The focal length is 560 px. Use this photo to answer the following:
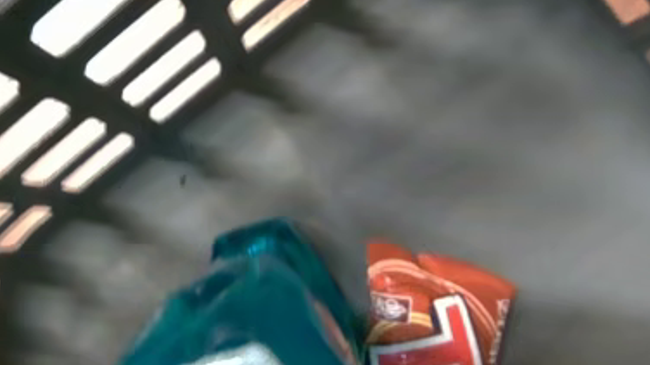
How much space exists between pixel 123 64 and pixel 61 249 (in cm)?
9.1

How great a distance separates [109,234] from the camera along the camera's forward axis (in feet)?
0.627

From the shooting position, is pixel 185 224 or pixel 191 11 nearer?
pixel 191 11

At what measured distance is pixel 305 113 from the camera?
0.196 m

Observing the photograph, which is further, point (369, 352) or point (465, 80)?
point (465, 80)

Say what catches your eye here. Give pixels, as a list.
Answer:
- teal packet (244, 336)

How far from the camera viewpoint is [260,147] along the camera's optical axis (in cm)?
19.5

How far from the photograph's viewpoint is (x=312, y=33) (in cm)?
19.4

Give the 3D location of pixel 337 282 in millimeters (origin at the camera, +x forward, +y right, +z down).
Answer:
(196, 4, 35)

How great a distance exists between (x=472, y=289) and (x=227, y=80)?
0.104m

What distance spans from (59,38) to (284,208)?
106 mm

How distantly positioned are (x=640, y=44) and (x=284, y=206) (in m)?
0.121

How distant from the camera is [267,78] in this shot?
194 millimetres

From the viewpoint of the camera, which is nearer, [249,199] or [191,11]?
[191,11]

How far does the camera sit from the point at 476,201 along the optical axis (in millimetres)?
198

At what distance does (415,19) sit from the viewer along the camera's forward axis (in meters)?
0.197

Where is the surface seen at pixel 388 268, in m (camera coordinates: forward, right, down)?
(0.183, 0.020, 0.028)

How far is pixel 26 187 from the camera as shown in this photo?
0.466 feet
